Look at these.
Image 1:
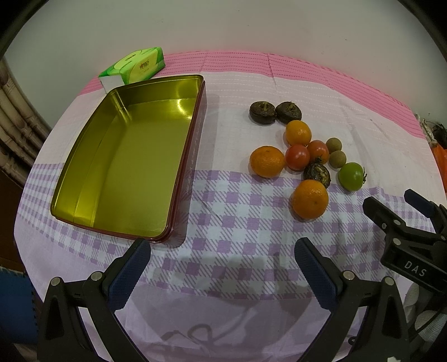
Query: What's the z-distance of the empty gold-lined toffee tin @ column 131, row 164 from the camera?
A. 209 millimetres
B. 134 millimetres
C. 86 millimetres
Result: A
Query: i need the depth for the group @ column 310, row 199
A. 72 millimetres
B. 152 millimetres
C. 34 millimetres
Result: B
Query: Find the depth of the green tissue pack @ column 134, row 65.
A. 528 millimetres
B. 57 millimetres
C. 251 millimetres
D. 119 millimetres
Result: C
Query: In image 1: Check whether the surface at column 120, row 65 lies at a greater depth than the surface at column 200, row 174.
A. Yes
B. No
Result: A
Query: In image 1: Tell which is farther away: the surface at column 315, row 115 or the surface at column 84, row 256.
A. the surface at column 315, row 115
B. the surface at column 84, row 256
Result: A
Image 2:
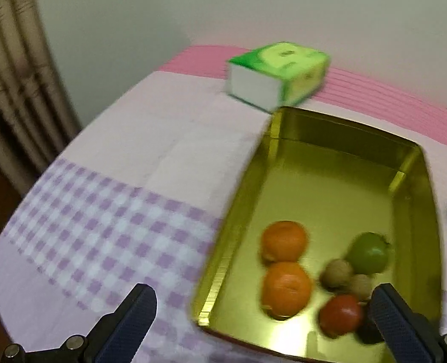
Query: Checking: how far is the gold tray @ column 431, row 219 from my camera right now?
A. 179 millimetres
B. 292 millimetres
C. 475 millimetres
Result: A
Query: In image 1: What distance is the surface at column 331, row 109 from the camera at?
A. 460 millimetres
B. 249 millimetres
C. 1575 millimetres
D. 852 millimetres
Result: B
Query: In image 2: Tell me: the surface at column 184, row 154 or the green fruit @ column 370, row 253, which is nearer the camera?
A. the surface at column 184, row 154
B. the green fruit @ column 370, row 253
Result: B
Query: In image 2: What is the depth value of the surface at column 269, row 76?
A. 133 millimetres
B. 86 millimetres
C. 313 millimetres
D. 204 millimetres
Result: C
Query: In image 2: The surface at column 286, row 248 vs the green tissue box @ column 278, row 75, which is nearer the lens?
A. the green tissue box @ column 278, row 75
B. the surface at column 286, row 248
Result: B
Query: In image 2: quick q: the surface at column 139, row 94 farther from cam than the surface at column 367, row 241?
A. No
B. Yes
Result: B
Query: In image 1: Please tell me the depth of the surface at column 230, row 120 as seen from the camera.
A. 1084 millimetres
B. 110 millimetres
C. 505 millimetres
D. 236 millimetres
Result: D
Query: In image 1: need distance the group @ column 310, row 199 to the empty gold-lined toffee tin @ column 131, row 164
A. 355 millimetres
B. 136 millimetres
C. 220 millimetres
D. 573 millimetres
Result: C
